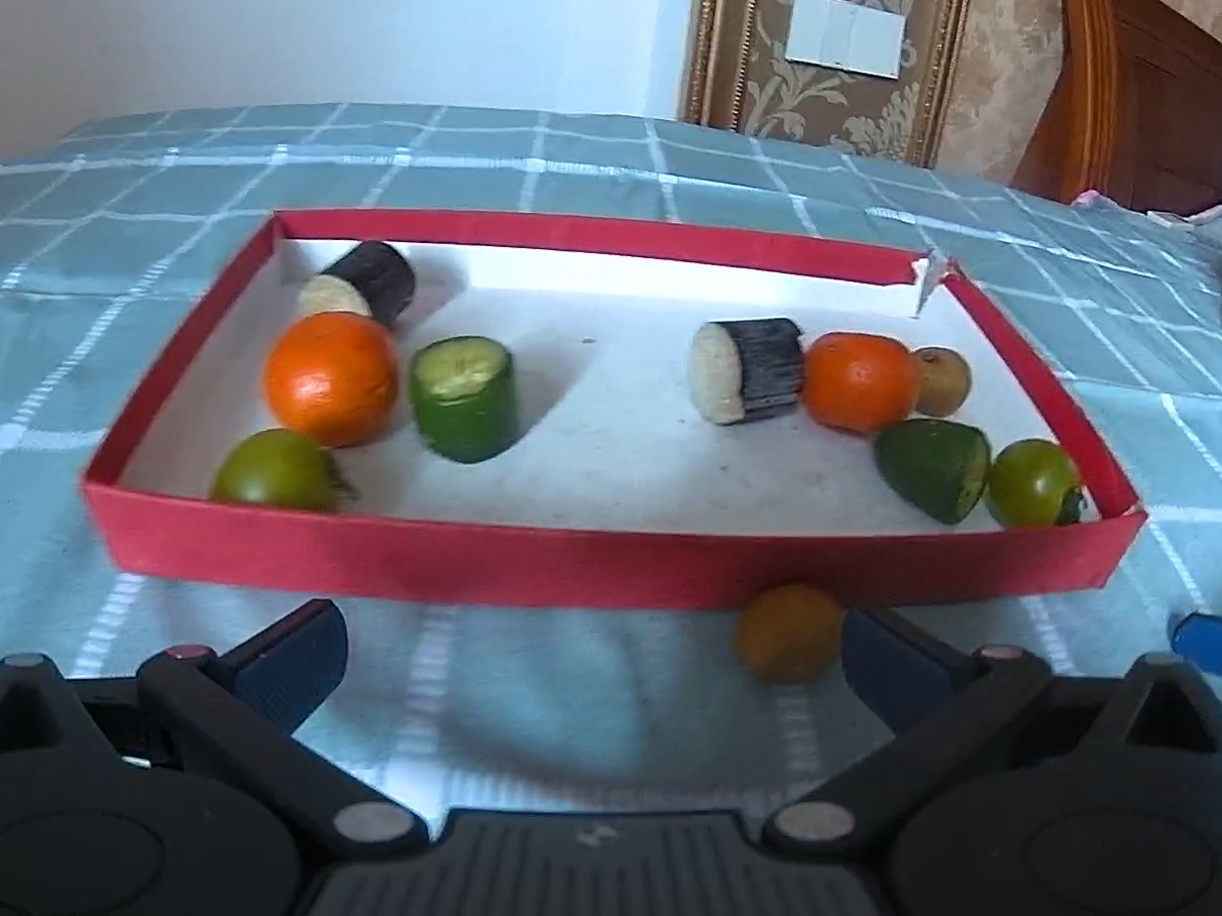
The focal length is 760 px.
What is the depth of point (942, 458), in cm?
22.3
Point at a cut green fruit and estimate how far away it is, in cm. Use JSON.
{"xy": [461, 383], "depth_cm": 21.6}
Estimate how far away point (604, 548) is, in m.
0.171
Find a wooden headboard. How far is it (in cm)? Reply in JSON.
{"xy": [1156, 115], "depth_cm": 95.3}
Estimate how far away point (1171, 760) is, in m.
0.057
